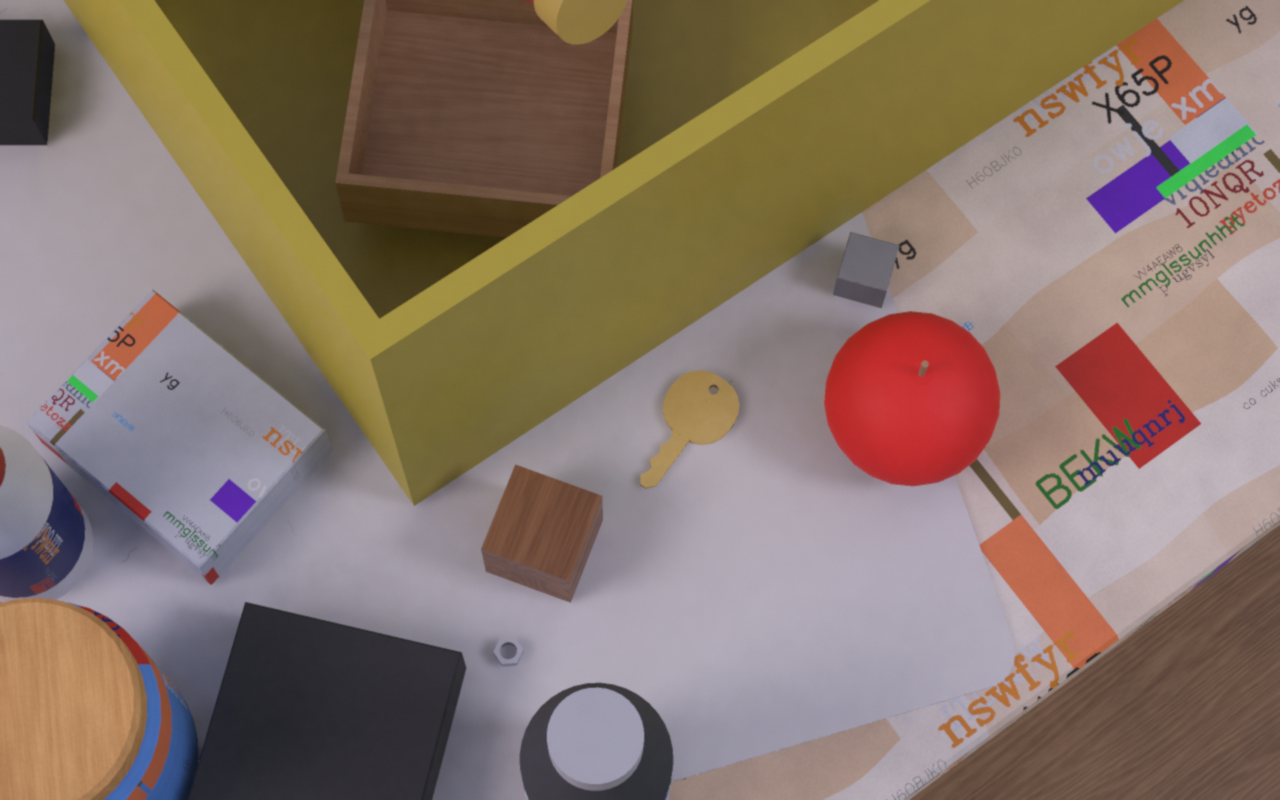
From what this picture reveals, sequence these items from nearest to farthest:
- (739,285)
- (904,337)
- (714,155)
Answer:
1. (714,155)
2. (904,337)
3. (739,285)

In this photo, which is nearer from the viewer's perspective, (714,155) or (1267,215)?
(714,155)

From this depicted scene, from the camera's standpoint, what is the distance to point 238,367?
0.89 m

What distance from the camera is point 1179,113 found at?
3.156ft

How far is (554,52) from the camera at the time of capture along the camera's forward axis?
3.063 ft

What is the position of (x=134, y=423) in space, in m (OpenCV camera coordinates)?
(-0.187, 0.009, 0.887)

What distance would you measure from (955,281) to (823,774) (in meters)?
0.20

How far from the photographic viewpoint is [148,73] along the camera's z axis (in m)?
0.84

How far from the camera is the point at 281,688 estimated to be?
85.5cm

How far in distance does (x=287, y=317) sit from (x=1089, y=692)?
3.415ft

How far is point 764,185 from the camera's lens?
842mm

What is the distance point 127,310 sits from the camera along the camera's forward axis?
930 millimetres

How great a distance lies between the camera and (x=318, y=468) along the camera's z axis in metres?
0.91

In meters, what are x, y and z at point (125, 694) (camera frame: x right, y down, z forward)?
(-0.167, 0.096, 0.781)

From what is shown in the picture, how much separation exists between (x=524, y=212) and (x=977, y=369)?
176mm

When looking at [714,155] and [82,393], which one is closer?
[714,155]

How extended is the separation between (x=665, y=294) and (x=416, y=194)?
0.10 meters
